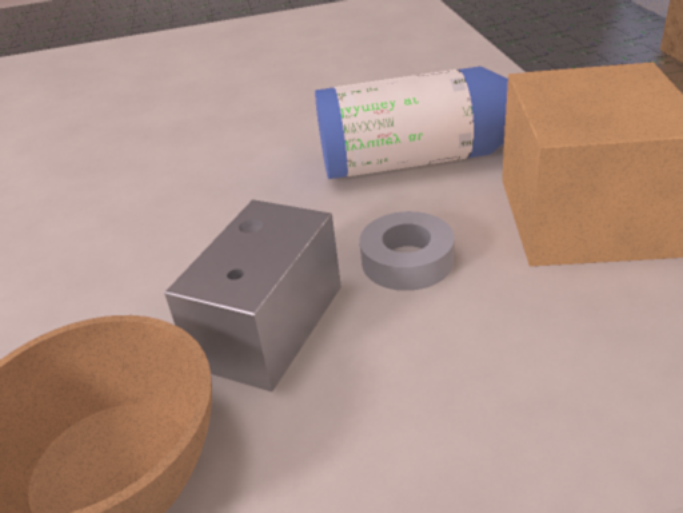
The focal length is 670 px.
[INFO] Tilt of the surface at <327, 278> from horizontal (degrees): 90
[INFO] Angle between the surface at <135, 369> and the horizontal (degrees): 66
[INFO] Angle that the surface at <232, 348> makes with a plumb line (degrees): 0
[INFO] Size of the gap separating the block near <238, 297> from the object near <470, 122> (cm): 9.8
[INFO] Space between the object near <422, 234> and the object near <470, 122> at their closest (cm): 6.5
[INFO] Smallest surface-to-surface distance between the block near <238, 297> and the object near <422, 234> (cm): 1.9
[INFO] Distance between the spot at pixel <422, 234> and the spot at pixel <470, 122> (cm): 10.8
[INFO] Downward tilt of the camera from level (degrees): 37
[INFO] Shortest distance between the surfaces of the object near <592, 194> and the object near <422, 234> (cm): 4.7
